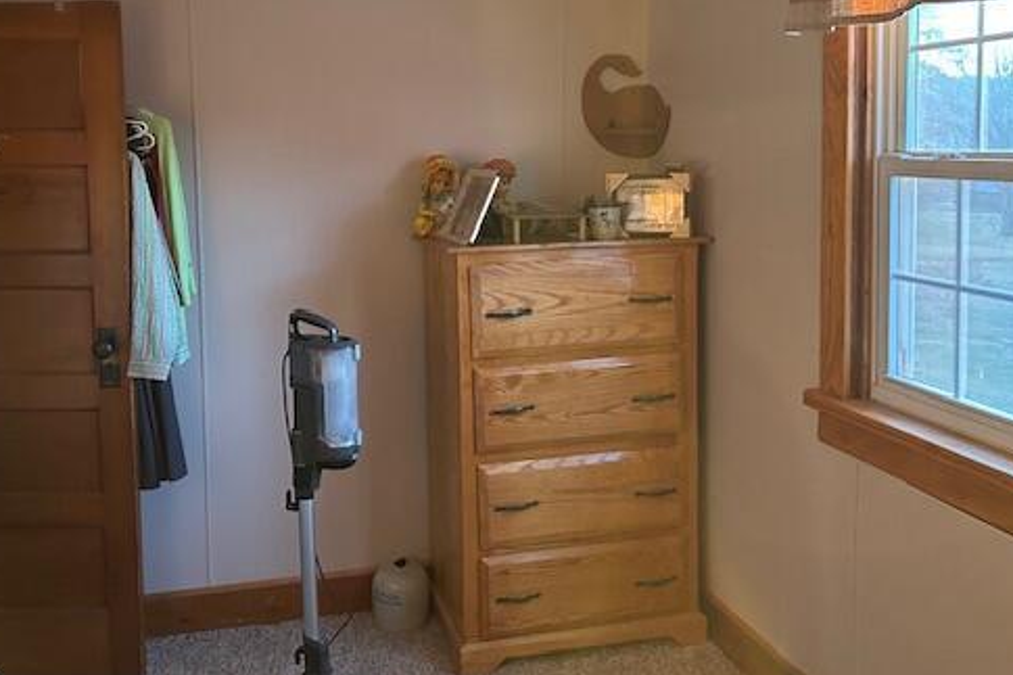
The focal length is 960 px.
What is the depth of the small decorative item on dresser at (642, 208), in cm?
285.2
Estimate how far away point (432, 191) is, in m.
3.03
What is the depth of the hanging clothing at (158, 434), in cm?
282.2
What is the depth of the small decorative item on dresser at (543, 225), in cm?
286.3
